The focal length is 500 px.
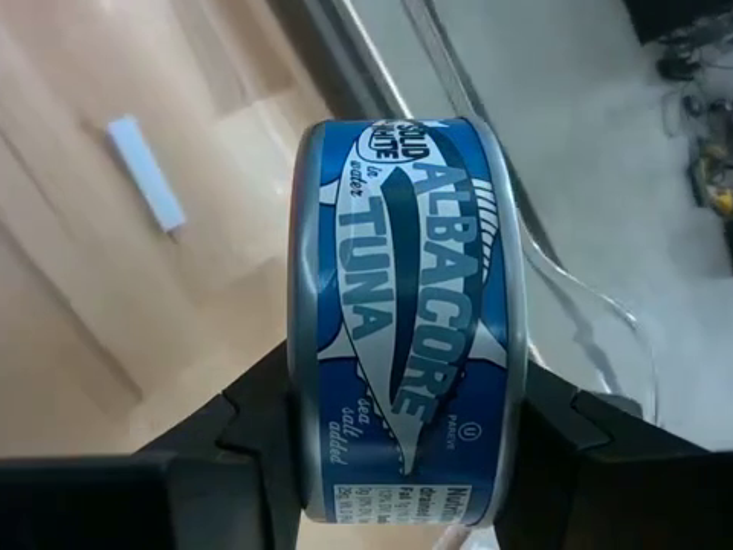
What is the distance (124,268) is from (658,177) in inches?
99.14

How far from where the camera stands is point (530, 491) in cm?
7.2

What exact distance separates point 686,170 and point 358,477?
9.205 ft

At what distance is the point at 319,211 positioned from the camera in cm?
7.7

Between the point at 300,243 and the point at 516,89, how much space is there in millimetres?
1848

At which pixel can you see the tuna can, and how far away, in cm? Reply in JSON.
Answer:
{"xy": [406, 312], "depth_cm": 7.3}

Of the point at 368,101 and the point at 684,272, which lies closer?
the point at 368,101

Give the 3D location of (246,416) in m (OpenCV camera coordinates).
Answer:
(-0.016, 0.019, 0.067)

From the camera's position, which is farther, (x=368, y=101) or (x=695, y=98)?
(x=695, y=98)

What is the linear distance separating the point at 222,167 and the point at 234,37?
5.4cm

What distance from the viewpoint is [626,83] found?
7.079 ft

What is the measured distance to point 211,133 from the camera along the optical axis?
7.29 inches

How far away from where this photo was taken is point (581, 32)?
6.528ft

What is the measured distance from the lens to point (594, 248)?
6.248ft

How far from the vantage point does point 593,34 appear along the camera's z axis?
2040 millimetres

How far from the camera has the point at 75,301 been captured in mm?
155

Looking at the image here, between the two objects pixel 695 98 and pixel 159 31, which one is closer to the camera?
pixel 159 31

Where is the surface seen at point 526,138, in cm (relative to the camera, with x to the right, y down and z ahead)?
(54.7, -47.1, 173.0)
